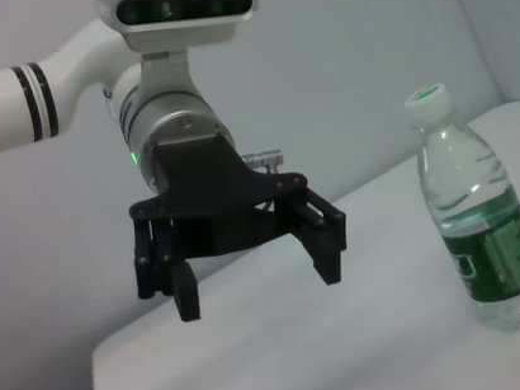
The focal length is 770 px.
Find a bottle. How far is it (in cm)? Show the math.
Pixel: (469, 196)
Opposite edges: (436, 225), (513, 192)
Size in pixels = sqrt((513 - 436)^2 + (225 - 192)^2) = 84 px
True size: about 5.7 cm
Depth = focal length * true size / size in pixels = 770 * 5.7 / 84 = 52.2 cm
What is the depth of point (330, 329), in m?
0.659
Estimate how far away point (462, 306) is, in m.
0.597
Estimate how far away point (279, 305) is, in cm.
74.7
